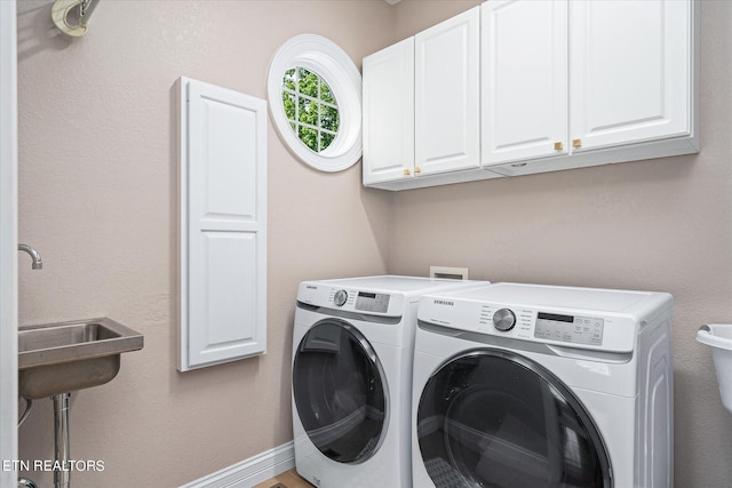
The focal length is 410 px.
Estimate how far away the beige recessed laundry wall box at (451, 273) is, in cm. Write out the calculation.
Edge pixels: (430, 272), (468, 273)
True size ≈ 22.9 cm
Size in the image = √((468 - 430)² + (273 - 272)²) = 38 px
Depth = focal length · true size / size in the image = 410 · 22.9 / 38 = 247.1 cm
